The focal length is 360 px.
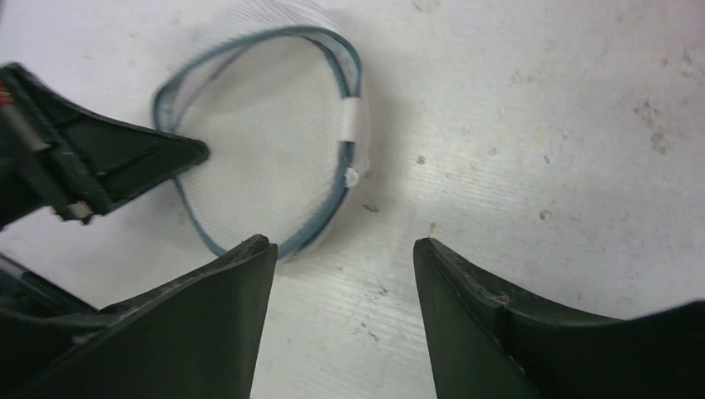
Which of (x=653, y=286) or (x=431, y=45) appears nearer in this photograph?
(x=653, y=286)

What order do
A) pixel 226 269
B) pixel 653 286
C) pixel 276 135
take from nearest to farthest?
pixel 226 269
pixel 653 286
pixel 276 135

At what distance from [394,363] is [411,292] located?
4.6 centimetres

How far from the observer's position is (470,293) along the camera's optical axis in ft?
0.280

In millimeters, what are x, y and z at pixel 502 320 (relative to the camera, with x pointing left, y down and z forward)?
(-29, 23, 68)

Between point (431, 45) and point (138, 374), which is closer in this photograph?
point (138, 374)

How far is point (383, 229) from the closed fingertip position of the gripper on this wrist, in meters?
0.090

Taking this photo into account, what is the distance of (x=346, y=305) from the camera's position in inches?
9.42

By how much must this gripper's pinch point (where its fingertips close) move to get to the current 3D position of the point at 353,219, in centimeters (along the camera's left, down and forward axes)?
(-0.6, -0.5, 9.5)

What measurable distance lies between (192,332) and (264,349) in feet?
0.673

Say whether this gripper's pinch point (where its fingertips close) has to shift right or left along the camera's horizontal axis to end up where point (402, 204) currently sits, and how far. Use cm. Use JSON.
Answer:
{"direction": "right", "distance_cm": 3.7}

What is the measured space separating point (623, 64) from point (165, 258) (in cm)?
35.2

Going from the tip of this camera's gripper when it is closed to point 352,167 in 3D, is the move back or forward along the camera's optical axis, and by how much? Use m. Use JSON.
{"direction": "forward", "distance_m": 0.072}

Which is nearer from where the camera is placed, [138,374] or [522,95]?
[138,374]

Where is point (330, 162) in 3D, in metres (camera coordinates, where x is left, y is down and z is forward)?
(0.012, -0.023, 0.233)

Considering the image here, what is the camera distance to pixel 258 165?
26.4 centimetres

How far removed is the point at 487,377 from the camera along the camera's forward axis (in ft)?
0.243

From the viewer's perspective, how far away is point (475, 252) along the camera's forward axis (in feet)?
0.694

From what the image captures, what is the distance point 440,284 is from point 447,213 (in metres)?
0.115

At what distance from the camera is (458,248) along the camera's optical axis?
0.707ft

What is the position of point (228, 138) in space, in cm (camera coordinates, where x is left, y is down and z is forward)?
(9.3, -4.6, 27.4)

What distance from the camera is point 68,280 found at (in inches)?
14.30

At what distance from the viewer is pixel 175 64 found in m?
0.335

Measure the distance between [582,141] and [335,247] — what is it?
0.525 feet

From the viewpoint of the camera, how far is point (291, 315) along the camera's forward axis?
25.5 cm

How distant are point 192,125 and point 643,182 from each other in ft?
0.957

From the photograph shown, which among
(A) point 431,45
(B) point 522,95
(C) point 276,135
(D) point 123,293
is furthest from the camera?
(D) point 123,293
